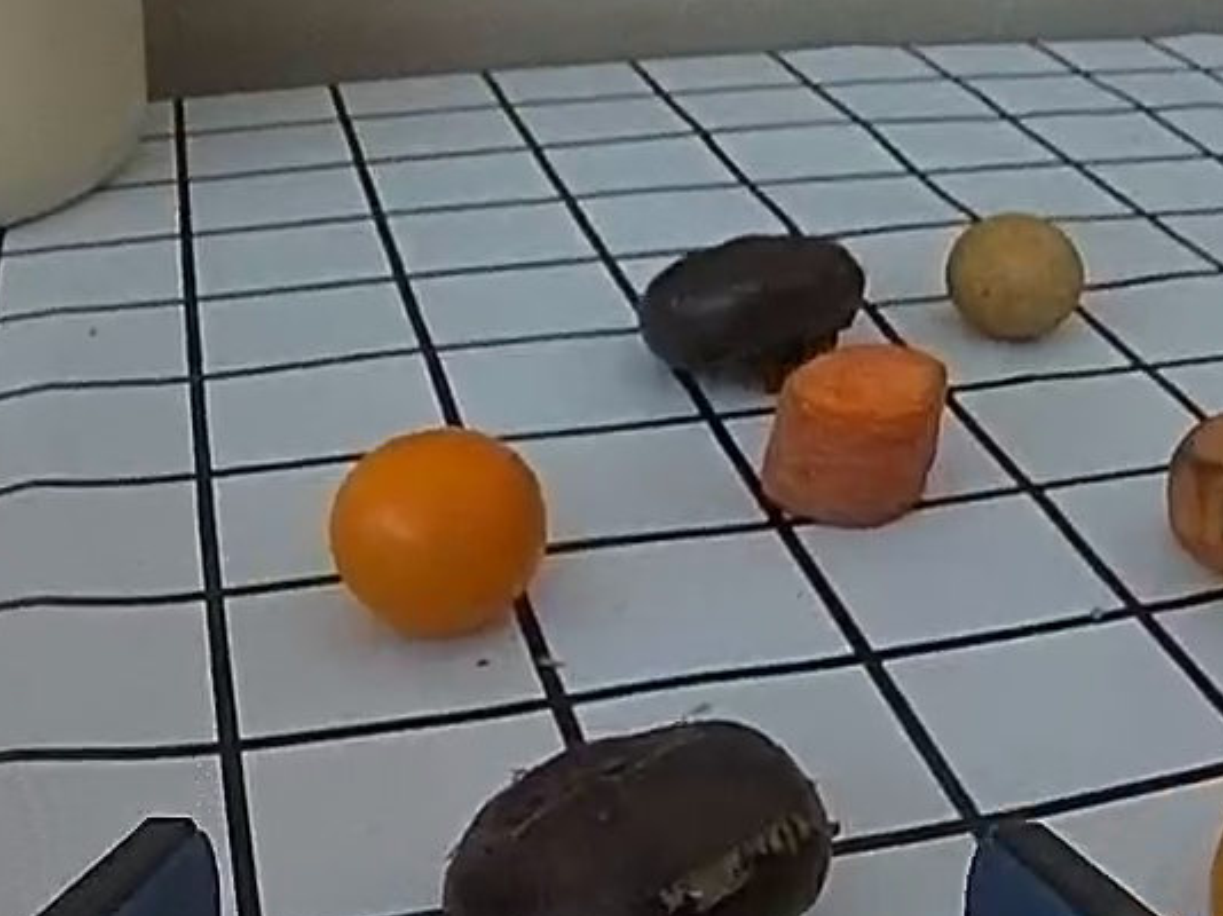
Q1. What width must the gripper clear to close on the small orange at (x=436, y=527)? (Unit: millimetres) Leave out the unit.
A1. 31

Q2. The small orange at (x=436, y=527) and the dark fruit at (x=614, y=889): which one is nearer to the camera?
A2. dark fruit

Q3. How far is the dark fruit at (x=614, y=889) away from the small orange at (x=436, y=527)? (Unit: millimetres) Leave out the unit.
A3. 87

